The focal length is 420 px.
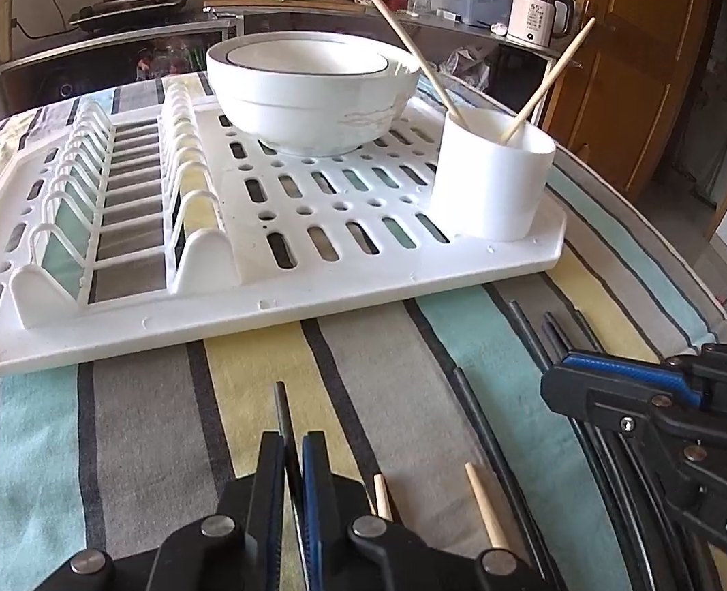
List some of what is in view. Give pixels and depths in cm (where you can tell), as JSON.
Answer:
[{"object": "white cup", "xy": [495, 180], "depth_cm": 21.6}, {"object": "black chopstick", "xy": [282, 405]}, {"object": "striped tablecloth", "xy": [28, 440], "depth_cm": 12.0}, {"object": "white drying rack", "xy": [233, 310], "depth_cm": 17.1}]

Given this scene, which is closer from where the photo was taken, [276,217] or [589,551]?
[589,551]

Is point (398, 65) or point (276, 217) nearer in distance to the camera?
point (276, 217)

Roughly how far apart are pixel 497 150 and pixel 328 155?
0.448ft

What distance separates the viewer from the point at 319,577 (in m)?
0.066

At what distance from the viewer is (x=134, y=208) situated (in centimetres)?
22.6

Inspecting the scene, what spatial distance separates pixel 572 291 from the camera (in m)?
0.245

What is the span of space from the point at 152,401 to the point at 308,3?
3.816 ft

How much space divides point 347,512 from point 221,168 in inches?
9.89

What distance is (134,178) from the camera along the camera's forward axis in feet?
0.826

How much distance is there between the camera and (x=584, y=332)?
220 millimetres

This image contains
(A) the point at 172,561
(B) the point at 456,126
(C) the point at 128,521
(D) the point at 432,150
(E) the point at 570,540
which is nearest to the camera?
(A) the point at 172,561

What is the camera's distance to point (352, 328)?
0.191 meters

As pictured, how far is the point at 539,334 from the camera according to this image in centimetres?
21.1

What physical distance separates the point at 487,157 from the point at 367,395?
0.138m

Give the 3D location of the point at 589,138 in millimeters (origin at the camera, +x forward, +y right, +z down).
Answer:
(1505, 979, -676)

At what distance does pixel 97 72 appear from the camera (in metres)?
0.970

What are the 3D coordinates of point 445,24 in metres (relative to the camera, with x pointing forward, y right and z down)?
(1.108, 0.291, -0.853)
